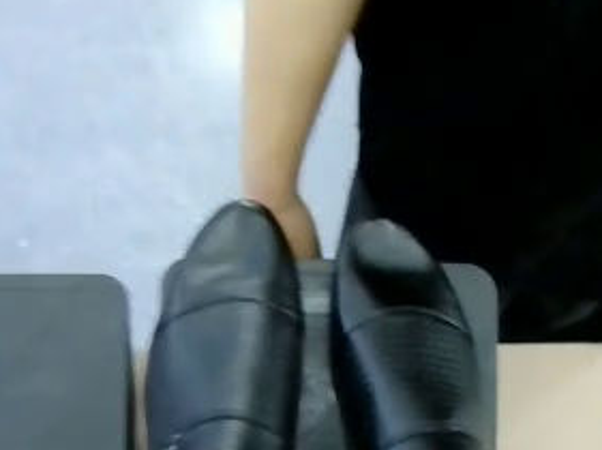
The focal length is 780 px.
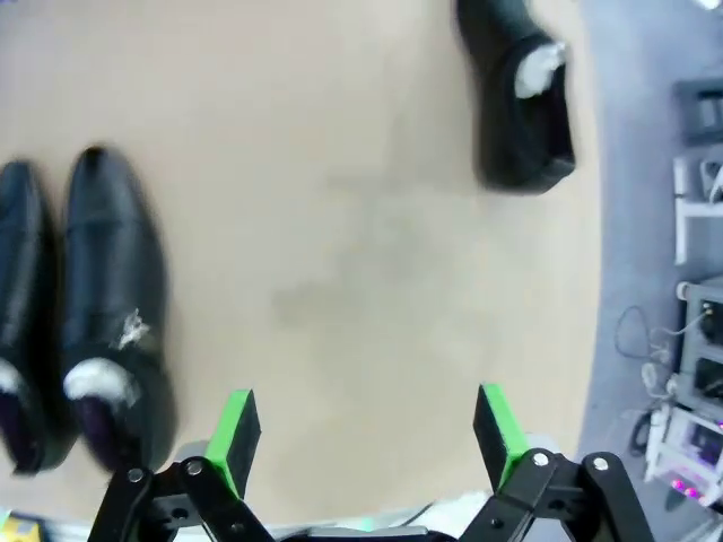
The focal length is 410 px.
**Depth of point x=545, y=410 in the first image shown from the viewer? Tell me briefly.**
Roughly 0.574 m.

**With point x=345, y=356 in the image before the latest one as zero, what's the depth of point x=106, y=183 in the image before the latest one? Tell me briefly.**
Approximately 1.228 m.

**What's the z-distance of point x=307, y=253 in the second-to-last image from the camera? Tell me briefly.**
Close to 0.639 m.

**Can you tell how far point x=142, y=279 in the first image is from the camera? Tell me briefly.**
About 1.562 m from the camera.

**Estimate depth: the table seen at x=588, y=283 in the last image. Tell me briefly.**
Roughly 0.419 m from the viewpoint.

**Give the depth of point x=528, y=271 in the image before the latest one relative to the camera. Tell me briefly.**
About 0.569 m from the camera.

